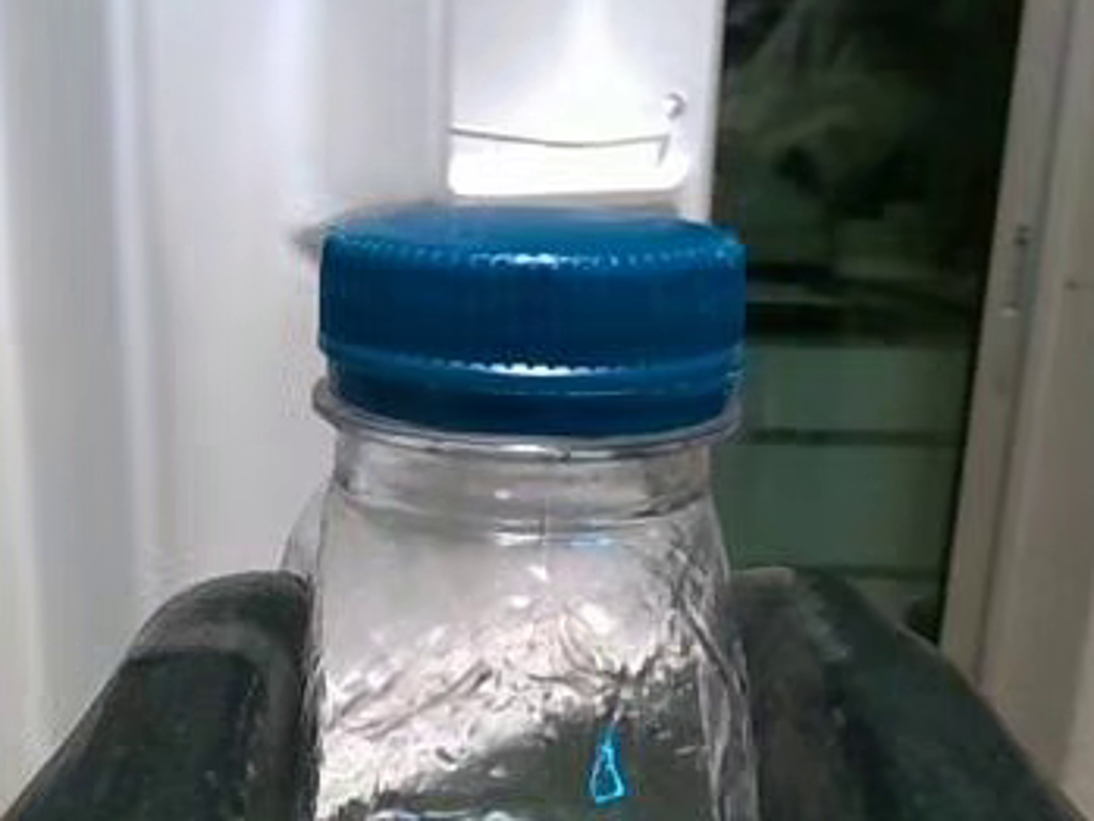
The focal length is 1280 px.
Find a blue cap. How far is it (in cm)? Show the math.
Pixel: (468, 321)
Opposite edges: (321, 322), (741, 322)
Apparent span = 741 - 321 = 420 px
Actual span: about 2.7 cm
Distance from the camera = focal length * actual span / apparent span = 1280 * 2.7 / 420 = 8.2 cm
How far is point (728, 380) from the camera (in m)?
0.083
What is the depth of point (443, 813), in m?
0.089
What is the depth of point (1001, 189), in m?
1.066
